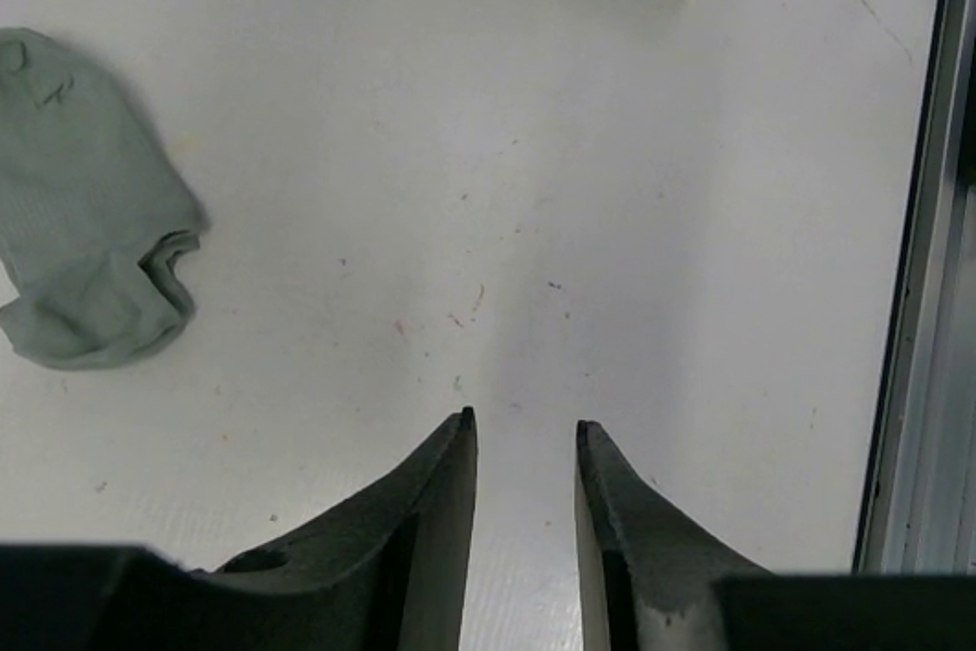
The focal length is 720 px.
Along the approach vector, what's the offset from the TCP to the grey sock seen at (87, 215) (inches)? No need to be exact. 7 inches more.
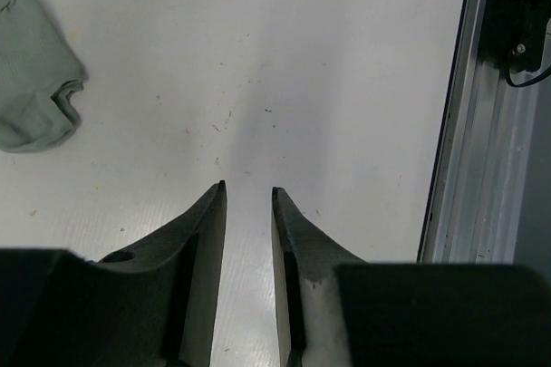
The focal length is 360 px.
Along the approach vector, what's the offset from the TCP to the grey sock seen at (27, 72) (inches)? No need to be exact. 6 inches more.
